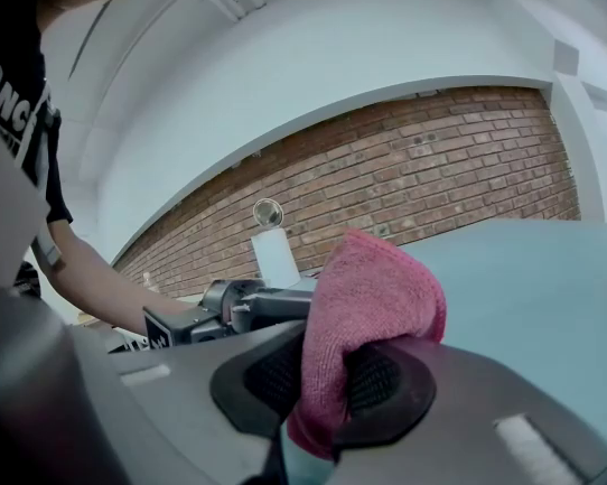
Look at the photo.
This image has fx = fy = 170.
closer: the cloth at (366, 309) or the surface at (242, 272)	The cloth at (366, 309).
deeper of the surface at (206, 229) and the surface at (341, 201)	The surface at (206, 229).
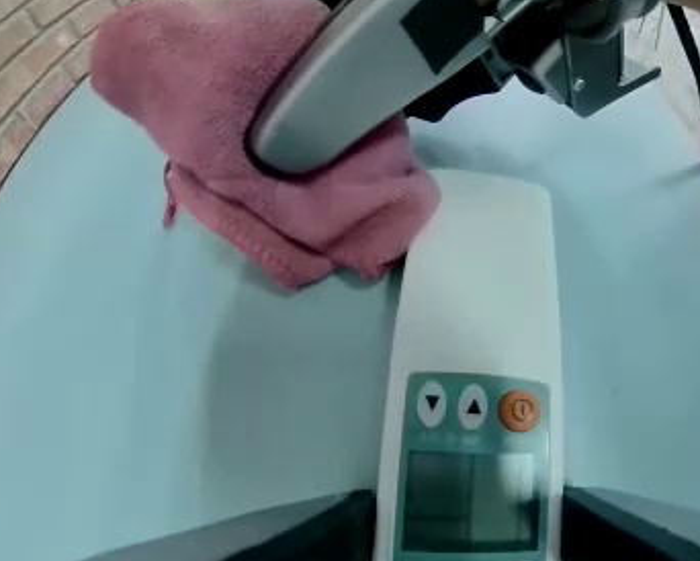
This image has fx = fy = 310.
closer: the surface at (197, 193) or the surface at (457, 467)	The surface at (457, 467).
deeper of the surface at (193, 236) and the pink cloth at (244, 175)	The surface at (193, 236).
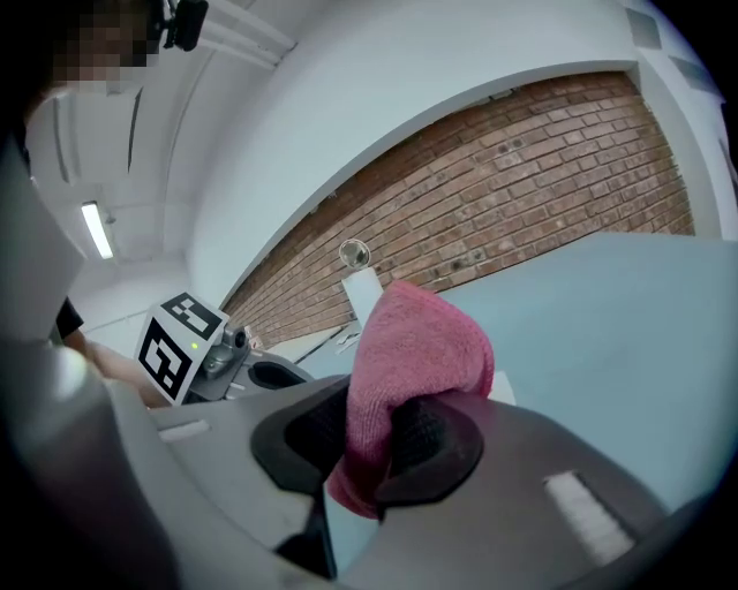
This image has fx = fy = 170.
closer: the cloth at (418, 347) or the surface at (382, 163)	The cloth at (418, 347).
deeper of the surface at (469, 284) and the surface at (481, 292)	The surface at (469, 284).
